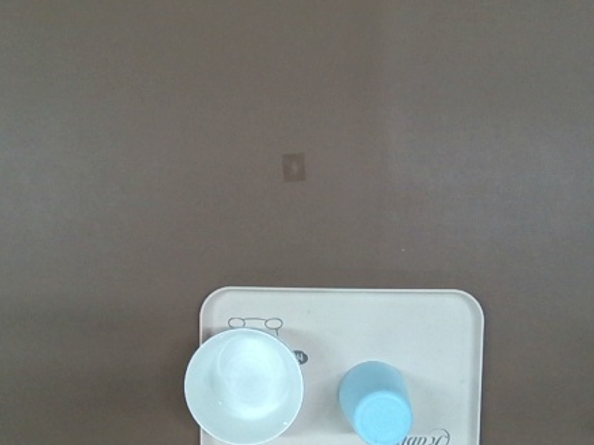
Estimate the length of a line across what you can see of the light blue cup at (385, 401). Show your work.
Real size ≈ 6.2 cm
Edge pixels: (346, 414), (408, 394)
Apparent size = √((408 − 346)² + (414 − 394)²) = 65 px
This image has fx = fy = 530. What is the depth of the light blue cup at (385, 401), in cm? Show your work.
Distance = focal length × real size / apparent size = 530 × 6.2 / 65 = 50.6 cm
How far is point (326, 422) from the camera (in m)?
0.580
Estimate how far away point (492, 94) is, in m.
0.553
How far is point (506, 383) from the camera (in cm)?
57.4
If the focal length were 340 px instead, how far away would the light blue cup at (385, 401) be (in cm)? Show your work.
Distance = focal length × real size / apparent size = 340 × 6.2 / 65 = 32.4 cm
